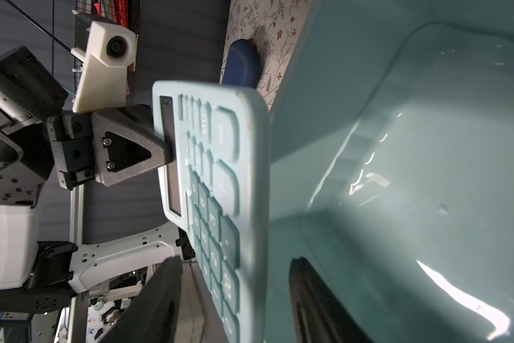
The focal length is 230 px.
you're the gripper. is the calculator at 220,180 less than 3 in from your fingertips? Reply YES or NO. YES
